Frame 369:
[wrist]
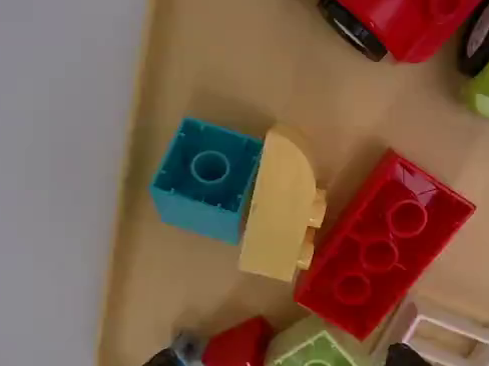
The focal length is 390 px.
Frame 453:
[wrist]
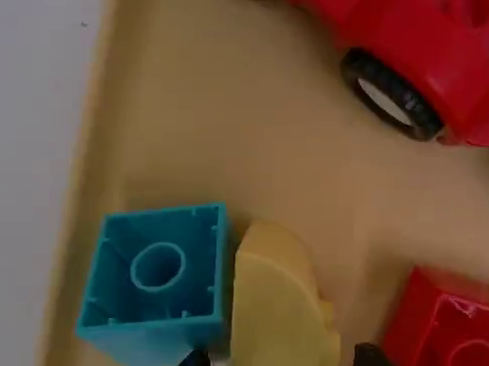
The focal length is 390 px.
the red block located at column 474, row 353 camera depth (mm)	97
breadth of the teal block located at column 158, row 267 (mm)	31
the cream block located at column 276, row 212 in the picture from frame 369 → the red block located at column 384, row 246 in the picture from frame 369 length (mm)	43
